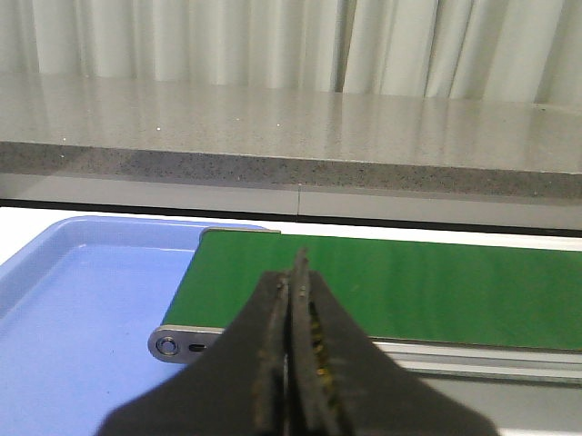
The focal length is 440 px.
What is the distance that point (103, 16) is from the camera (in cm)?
97.1

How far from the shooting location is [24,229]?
0.558m

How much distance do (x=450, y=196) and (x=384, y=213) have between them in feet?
0.307

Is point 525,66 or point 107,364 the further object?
point 525,66

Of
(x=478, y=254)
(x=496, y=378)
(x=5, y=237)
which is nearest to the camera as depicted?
(x=496, y=378)

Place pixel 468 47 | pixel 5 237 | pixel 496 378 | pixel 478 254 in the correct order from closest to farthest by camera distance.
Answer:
pixel 496 378
pixel 478 254
pixel 5 237
pixel 468 47

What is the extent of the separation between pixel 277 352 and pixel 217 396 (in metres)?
0.019

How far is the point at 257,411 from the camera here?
0.196 feet

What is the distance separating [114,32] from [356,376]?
42.08 inches

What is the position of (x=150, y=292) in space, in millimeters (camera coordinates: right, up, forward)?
(-144, -96, 457)

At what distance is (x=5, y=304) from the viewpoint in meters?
0.408

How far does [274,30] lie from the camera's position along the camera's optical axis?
0.982 metres

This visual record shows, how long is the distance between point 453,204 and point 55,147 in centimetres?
54.5

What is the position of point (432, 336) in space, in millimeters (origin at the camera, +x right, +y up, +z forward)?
(99, -98, 317)

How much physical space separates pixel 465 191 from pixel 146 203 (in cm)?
44.6

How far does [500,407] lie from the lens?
340 millimetres

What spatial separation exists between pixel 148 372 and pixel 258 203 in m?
0.315

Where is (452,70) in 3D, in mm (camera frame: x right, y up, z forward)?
(363, 289, 1016)

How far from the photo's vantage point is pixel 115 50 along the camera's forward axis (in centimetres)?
99.4

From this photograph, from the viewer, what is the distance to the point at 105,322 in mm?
411

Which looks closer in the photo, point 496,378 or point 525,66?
point 496,378

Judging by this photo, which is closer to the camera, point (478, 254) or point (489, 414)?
point (489, 414)

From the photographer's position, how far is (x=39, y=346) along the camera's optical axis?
1.243 feet
